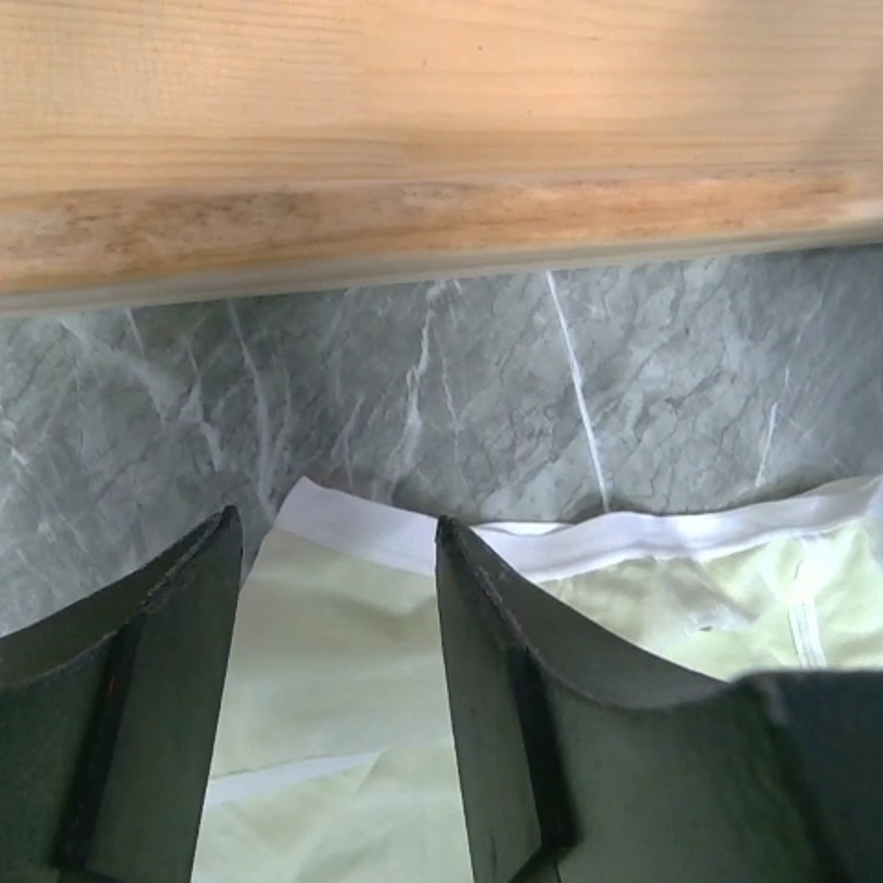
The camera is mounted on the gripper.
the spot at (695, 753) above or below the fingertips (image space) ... Below
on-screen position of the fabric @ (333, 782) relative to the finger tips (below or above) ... Below
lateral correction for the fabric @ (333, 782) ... Left by 0.3 centimetres
